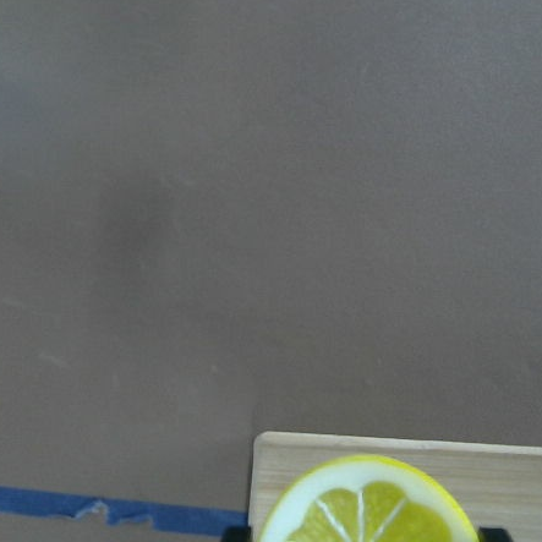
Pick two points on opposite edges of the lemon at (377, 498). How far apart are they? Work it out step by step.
Actual span ≈ 4.3 cm
Edges: (278, 498), (454, 498)
Apparent span = 454 - 278 = 176 px
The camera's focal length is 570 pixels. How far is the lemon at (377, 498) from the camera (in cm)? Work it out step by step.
Depth = focal length × actual span / apparent span = 570 × 4.3 / 176 = 13.9 cm
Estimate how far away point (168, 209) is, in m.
0.264
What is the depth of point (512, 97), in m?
0.265
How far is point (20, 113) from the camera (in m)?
0.282
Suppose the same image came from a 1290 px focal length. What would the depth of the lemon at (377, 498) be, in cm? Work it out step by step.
Depth = focal length × actual span / apparent span = 1290 × 4.3 / 176 = 31.5 cm
